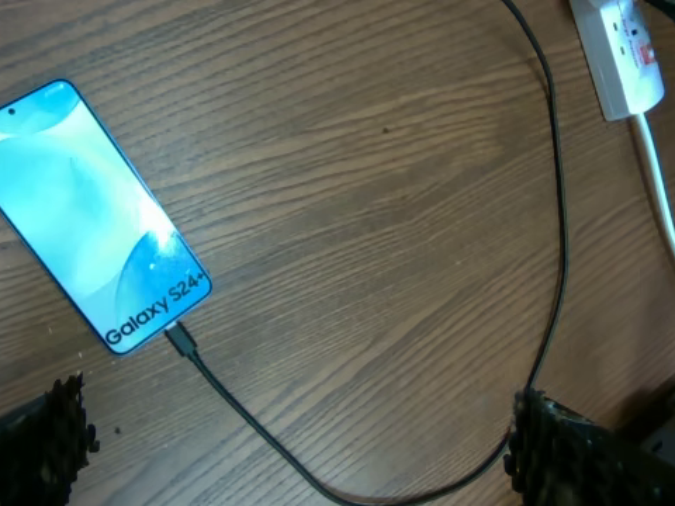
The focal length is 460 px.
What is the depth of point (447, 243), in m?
0.374
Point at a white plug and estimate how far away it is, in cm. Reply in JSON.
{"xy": [616, 41], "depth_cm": 40.9}
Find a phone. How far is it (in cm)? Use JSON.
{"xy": [41, 155], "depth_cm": 26.3}
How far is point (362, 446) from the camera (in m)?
0.346
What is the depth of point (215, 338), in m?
0.307
